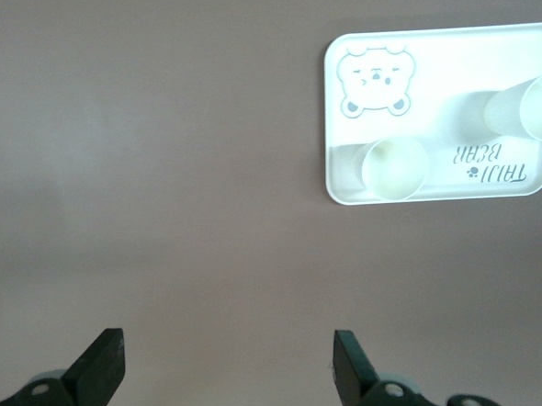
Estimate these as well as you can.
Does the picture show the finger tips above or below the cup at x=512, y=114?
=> below
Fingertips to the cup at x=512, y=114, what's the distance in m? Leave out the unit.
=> 0.445
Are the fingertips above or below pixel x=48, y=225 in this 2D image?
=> below
